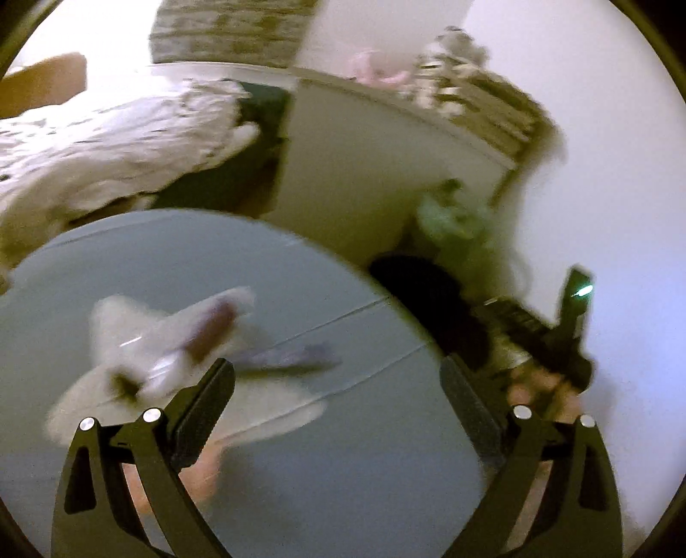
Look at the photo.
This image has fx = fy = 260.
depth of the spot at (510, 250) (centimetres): 56
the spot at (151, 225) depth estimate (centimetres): 25
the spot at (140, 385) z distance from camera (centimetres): 14
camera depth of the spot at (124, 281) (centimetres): 20
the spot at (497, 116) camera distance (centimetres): 46
